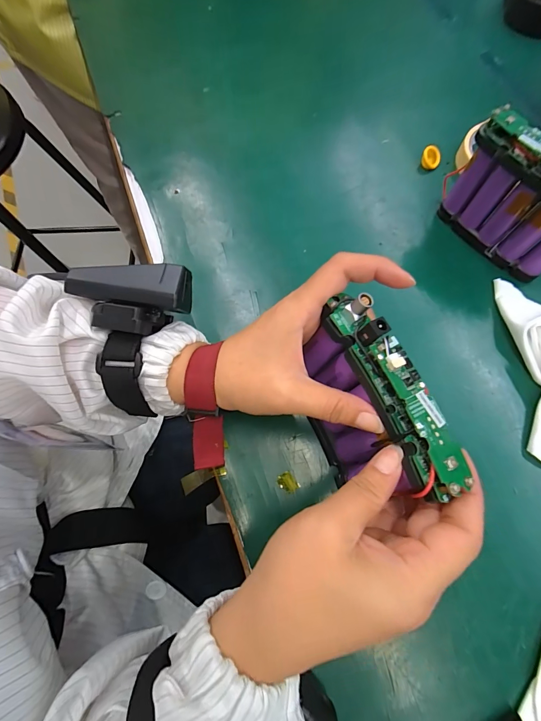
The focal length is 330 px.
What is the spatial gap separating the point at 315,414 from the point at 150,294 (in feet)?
0.40

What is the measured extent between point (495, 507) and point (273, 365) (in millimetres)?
196

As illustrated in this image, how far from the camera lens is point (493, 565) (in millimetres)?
216

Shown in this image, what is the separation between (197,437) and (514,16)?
64.8 cm

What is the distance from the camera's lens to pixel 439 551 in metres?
0.14

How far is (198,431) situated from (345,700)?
0.589 feet

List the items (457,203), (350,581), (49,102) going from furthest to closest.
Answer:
(49,102)
(457,203)
(350,581)

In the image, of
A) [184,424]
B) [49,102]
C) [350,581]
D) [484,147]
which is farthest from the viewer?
[49,102]

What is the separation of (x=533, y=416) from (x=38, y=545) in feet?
1.21

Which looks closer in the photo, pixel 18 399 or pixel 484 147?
pixel 18 399

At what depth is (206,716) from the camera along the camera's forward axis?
0.436 ft

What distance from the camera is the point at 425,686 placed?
0.20 metres

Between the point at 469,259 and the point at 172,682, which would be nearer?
the point at 172,682

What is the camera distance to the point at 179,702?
13.7cm

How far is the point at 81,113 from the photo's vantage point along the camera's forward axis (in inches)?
24.56

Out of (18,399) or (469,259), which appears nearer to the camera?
(18,399)

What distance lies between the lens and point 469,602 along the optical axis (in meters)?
0.21

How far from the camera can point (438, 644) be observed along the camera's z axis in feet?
0.67

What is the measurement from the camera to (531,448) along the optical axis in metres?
0.24

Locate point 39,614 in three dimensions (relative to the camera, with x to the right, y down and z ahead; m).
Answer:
(-0.137, 0.152, 0.205)

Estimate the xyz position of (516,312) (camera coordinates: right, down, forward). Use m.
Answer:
(0.211, -0.042, 0.271)

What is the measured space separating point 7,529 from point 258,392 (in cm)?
16.9

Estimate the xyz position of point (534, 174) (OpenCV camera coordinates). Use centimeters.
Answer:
(19.1, -13.5, 22.5)
